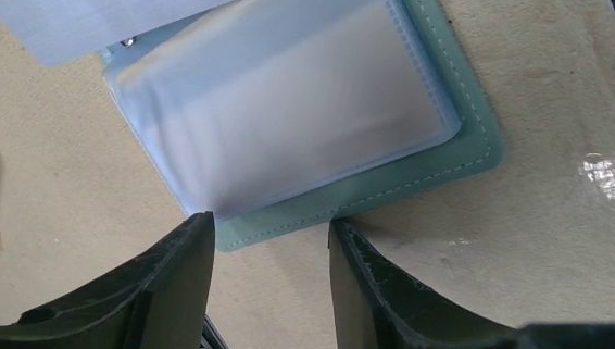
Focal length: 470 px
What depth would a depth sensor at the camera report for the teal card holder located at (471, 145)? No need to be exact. Approximately 12 centimetres
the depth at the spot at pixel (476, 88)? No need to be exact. Approximately 11 centimetres
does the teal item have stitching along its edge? yes, a dashed stitch line
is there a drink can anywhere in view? No, there's no drink can in view.
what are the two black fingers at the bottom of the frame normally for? gripping and picking things up
